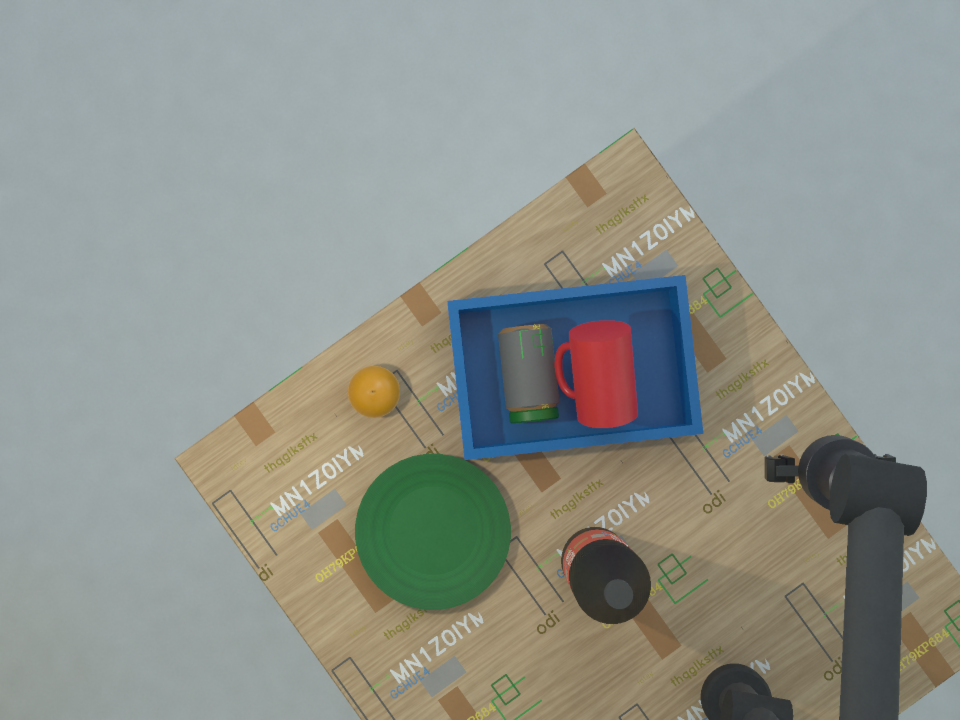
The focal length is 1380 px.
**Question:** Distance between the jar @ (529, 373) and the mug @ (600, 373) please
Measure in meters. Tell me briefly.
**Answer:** That's roughly 0.11 m.

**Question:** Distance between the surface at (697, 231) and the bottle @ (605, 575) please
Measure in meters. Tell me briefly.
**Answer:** That's roughly 0.52 m.

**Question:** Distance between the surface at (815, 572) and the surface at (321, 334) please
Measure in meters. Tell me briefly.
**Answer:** That's roughly 1.12 m.

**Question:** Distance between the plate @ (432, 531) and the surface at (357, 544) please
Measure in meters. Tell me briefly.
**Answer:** That's roughly 0.10 m.

